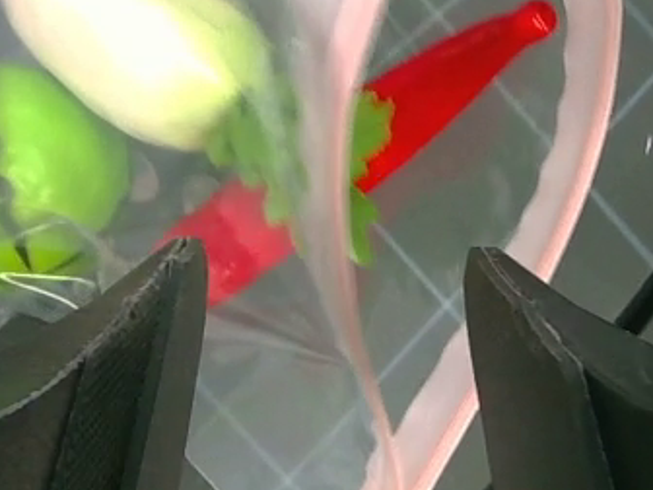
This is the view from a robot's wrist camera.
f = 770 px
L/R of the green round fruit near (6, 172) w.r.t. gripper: Left
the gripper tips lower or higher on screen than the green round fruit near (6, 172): Lower
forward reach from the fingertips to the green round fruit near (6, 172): 7.2 cm
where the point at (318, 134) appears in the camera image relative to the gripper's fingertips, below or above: Above
